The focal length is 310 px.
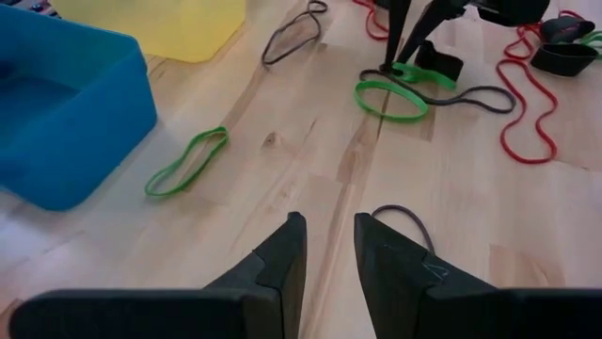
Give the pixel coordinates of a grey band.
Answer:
(406,221)

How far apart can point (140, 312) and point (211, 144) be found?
0.22 meters

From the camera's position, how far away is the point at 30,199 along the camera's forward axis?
0.19 m

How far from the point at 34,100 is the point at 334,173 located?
277 millimetres

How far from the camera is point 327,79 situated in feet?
0.98

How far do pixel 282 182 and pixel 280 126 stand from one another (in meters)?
0.06

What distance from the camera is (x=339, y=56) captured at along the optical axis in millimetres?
323

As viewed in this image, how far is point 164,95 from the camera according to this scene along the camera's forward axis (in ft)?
0.92

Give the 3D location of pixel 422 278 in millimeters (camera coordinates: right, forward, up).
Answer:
(24, 62, -22)

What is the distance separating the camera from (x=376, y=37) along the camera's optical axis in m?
0.34

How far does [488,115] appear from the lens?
272mm

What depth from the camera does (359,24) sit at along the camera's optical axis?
362mm

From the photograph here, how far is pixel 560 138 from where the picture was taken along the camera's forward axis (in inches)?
10.07

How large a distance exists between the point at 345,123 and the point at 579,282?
189 mm

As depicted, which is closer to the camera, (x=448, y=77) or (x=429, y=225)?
(x=429, y=225)

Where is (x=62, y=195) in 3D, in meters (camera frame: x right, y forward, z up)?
(-0.157, 0.197, -0.015)

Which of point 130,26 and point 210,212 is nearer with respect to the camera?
point 210,212

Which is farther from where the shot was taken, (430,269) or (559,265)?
(559,265)
